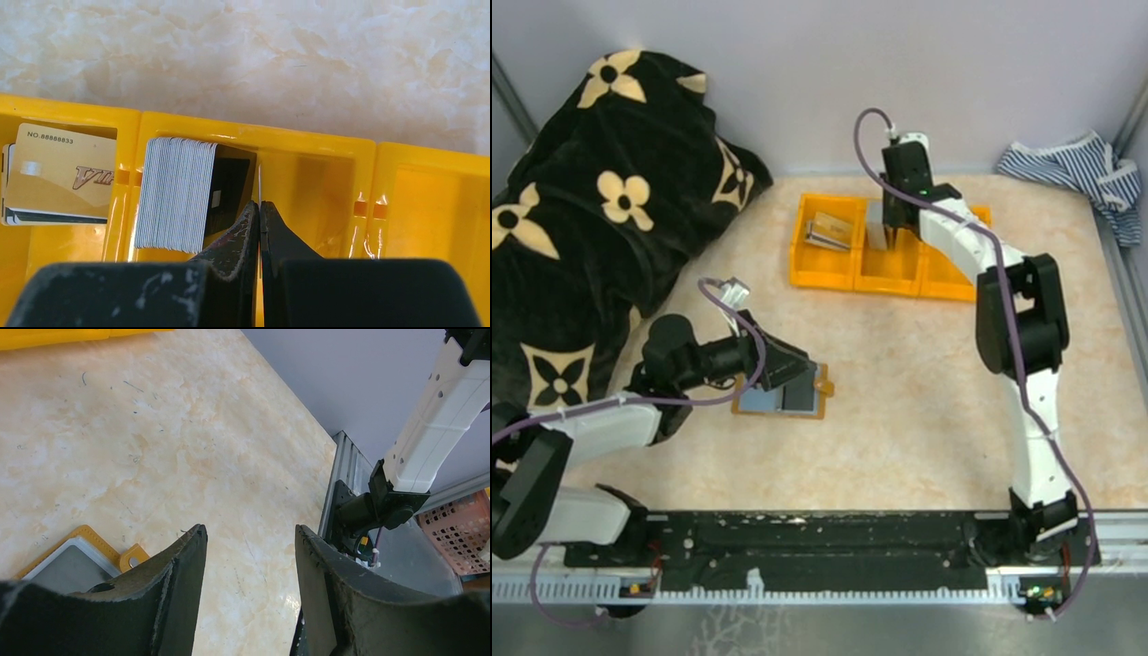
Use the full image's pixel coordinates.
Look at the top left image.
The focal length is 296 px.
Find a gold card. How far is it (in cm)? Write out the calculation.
Position in the image: (63, 173)
Endpoints: (55, 213), (67, 130)
Size in pixels = √((67 - 55)² + (213 - 130)²) = 84 px
Real size ≈ 5.4 cm
Depth = focal length × real size / size in pixels = 296 × 5.4 / 84 = 19.0 cm
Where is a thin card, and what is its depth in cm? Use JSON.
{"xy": [259, 185], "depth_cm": 21.2}
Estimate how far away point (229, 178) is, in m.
0.165
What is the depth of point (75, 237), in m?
0.225
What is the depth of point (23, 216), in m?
0.189
